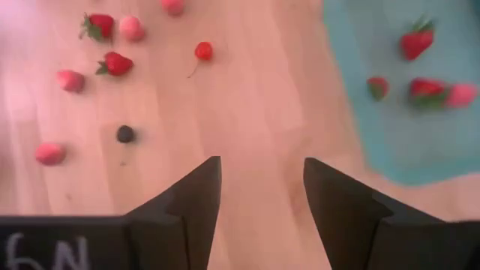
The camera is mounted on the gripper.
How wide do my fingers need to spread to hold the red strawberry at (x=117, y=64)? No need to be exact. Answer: Close to 3 cm.
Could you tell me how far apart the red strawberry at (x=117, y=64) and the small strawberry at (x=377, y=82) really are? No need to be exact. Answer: Close to 35 cm.
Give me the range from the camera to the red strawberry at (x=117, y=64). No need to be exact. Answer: About 33 cm from the camera.
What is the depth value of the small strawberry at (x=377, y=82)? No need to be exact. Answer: It's about 30 cm away.
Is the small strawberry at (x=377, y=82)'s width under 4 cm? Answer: Yes.
